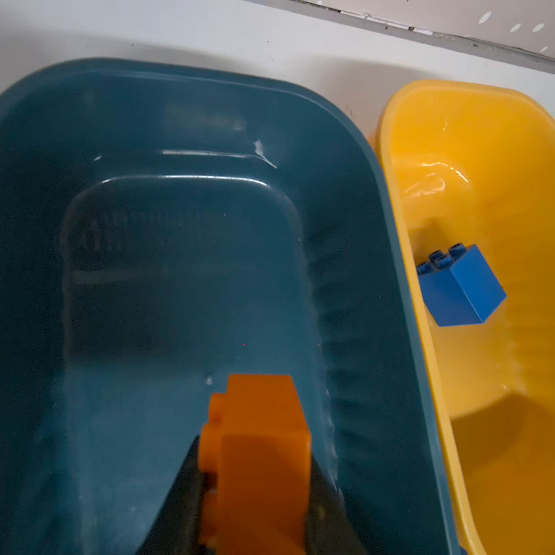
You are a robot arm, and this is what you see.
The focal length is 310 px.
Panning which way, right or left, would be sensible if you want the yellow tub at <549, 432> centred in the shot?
Right
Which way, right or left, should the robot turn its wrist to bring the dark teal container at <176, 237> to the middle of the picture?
Left
